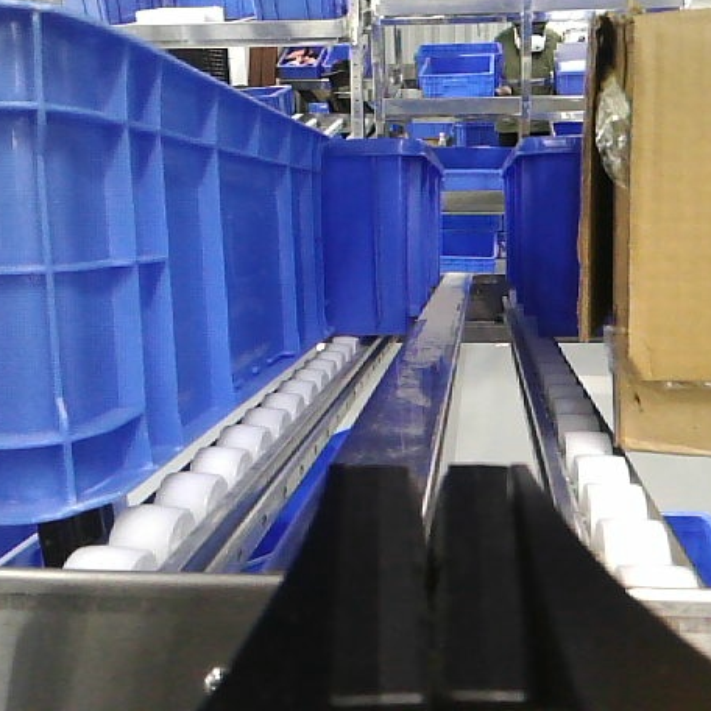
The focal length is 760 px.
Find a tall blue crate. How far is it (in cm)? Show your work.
Pixel: (116, 244)
Opposite edges: (128, 36), (128, 491)
Apparent size = 491 − 36 = 455 px
Actual size ≈ 15.9 cm
Depth = focal length × actual size / apparent size = 760 × 15.9 / 455 = 26.6 cm
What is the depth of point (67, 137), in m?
0.25
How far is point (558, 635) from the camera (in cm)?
7.2
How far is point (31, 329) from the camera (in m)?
0.24
